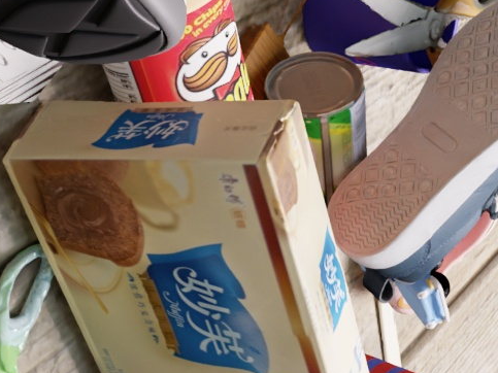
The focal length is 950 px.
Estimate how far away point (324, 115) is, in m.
0.623
